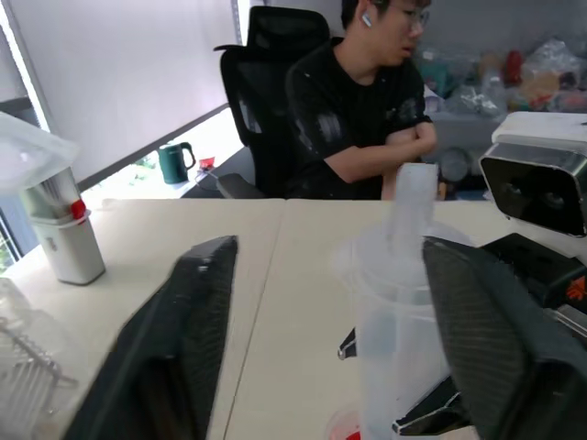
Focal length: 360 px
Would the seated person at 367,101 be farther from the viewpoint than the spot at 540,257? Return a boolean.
True

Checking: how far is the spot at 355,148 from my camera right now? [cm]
93.5cm.

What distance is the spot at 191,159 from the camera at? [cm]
160.0cm.

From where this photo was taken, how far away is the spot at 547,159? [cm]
13.7cm.

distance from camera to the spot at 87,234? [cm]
47.5cm.

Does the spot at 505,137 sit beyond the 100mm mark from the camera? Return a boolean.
True

